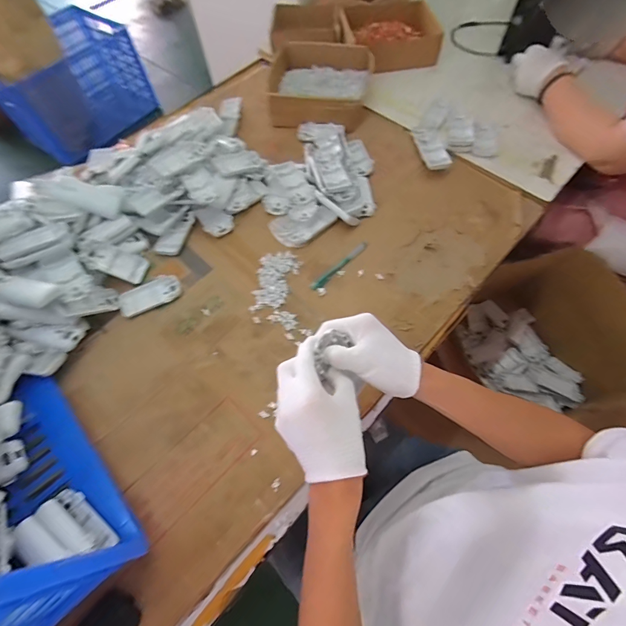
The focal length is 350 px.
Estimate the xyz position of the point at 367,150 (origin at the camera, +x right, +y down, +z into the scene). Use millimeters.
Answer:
(107, -319, 682)

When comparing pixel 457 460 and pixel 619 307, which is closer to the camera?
pixel 457 460

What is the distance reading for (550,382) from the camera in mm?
801

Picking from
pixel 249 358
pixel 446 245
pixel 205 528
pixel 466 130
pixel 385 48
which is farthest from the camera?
pixel 385 48

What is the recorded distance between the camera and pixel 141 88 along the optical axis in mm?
1713

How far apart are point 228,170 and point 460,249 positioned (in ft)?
1.44

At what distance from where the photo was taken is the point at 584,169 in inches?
25.36

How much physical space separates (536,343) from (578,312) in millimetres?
156

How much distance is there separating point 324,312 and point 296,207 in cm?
21.2

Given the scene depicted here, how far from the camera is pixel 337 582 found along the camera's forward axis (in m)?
0.33

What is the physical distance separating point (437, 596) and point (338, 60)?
92.5 centimetres

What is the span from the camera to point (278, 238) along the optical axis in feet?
2.02

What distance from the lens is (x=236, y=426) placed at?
0.48 metres

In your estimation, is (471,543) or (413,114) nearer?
(471,543)

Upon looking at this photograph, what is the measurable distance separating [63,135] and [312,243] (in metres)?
1.61

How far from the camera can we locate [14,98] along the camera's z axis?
1404 millimetres

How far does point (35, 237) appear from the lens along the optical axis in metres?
0.53

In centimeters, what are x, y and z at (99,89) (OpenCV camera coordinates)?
(-104.1, -109.1, 169.5)

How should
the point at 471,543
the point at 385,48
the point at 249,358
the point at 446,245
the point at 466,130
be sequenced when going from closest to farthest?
the point at 471,543
the point at 249,358
the point at 446,245
the point at 466,130
the point at 385,48

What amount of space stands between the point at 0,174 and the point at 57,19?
2.617ft

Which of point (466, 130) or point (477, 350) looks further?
point (477, 350)

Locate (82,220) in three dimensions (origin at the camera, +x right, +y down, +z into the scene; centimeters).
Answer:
(-37.2, -15.0, 56.2)

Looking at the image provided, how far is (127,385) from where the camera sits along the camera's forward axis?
0.51 metres
